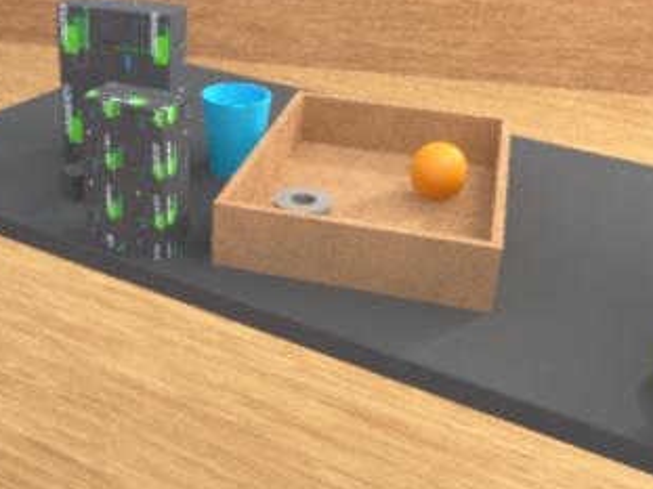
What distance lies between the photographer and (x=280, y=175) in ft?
3.977

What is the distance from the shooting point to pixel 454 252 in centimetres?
92.7

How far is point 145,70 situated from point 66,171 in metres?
0.163

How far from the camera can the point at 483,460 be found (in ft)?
5.944

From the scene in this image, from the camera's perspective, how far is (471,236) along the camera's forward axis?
3.592 feet

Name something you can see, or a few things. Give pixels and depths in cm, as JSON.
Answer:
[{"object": "cup", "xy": [234, 124], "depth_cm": 115.0}, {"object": "box", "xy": [135, 168], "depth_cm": 94.7}]

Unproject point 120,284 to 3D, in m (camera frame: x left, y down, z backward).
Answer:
(0.525, 0.102, -2.271)

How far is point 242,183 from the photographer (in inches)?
40.30

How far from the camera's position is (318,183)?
1197mm

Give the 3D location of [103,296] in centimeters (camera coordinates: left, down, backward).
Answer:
(55.4, 13.0, -221.1)

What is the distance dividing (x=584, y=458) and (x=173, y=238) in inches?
45.83

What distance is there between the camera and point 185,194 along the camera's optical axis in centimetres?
100.3

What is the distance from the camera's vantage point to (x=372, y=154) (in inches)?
51.26
